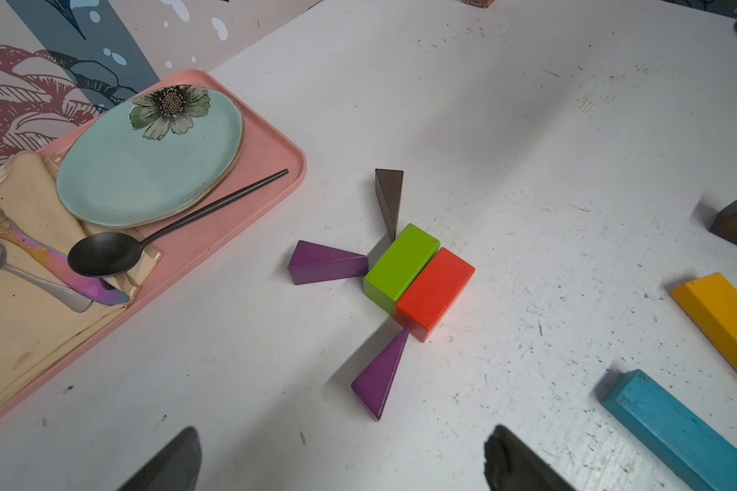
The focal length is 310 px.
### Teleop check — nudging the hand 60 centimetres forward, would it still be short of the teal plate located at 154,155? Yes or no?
no

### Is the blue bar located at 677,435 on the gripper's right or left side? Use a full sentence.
In the photo, the blue bar located at 677,435 is found to the right of the gripper.

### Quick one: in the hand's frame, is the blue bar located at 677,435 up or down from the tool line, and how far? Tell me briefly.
Shift 0.077 metres down.

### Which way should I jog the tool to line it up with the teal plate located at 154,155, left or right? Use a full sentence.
For alignment with the teal plate located at 154,155, the direction of travel is left.

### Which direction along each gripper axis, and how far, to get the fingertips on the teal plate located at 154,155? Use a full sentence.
The gripper should go 0.210 metres to the left, 0.036 metres up and 0.297 metres forward.

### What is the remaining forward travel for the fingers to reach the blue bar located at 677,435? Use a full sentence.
In the pointing direction, the distance still to close between the jaws and the blue bar located at 677,435 is 0.056 metres.

